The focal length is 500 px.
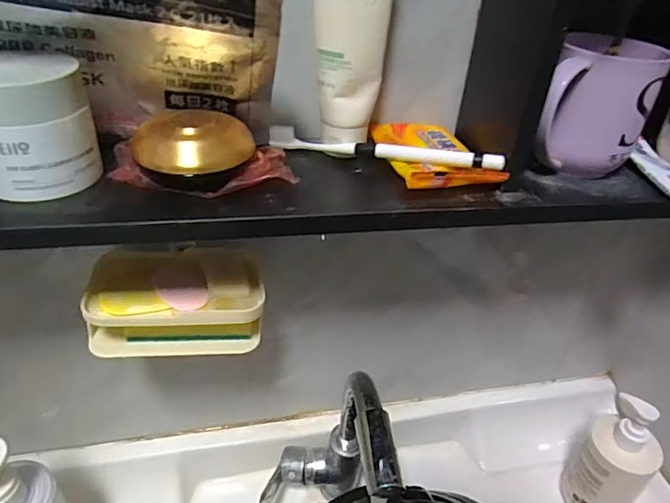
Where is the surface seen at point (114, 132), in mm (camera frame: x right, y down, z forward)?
(-163, -88, 379)

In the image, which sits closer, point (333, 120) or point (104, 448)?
point (333, 120)

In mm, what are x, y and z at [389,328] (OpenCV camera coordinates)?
(69, 96, 622)

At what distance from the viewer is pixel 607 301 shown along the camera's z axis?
2.203ft

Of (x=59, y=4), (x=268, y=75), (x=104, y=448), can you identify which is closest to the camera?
(x=59, y=4)

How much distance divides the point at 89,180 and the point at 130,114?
7.0cm

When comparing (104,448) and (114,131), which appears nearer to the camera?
(114,131)

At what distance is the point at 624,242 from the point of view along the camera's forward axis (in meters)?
0.640

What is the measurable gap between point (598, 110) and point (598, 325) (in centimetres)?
42.9

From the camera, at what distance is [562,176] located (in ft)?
1.292

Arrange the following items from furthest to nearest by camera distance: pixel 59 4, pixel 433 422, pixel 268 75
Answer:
pixel 433 422 → pixel 268 75 → pixel 59 4

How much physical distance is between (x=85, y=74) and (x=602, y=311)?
66.9 centimetres

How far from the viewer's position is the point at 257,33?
332mm

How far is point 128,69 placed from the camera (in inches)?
13.92

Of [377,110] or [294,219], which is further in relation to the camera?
[377,110]

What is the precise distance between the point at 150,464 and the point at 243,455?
111 millimetres

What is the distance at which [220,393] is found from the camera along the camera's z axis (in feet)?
1.967

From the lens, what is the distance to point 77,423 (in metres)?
0.573

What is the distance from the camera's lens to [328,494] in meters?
0.627

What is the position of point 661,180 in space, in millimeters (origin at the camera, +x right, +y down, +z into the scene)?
(259, -56, 382)

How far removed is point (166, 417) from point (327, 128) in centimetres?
41.4

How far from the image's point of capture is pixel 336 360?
616 mm

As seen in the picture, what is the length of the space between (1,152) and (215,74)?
142 mm
